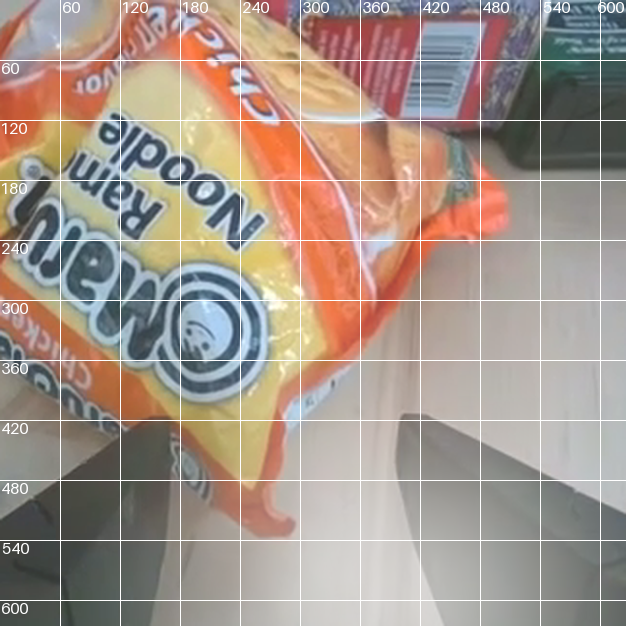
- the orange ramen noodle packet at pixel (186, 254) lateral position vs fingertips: Left 1.9 centimeters.
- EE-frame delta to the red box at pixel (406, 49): Right 3.8 centimeters; up 7.3 centimeters; forward 10.4 centimeters.
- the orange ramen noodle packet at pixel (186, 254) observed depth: 11.1 centimeters.
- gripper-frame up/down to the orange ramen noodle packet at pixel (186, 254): Up 3.2 centimeters.
